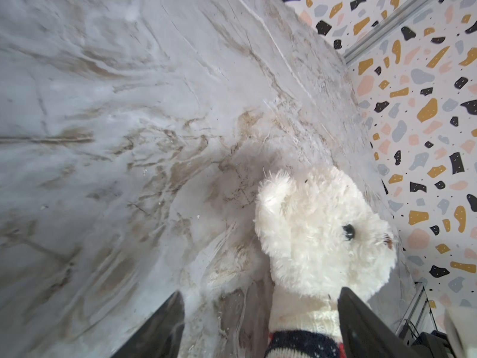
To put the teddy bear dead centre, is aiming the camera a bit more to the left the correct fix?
No

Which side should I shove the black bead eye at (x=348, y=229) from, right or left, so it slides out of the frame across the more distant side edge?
Right

